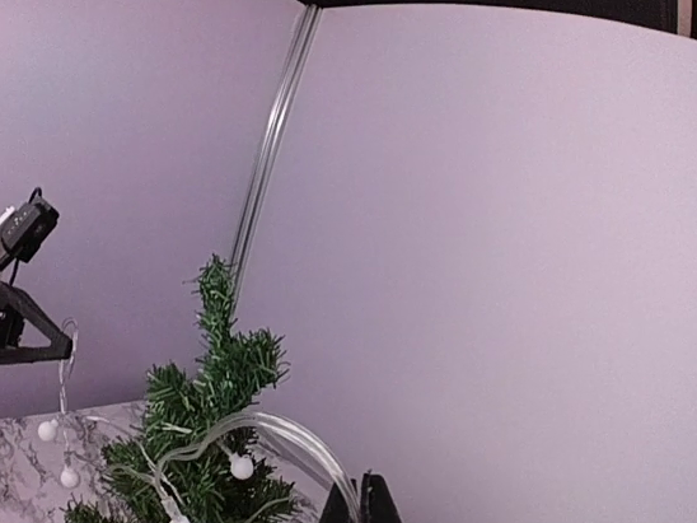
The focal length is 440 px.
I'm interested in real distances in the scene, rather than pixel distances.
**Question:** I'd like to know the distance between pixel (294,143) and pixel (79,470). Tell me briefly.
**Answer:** That's roughly 76.9 cm.

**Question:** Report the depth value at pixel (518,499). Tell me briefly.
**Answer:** It's roughly 58.6 cm from the lens.

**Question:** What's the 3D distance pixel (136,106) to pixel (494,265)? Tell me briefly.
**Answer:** Roughly 67.4 cm.

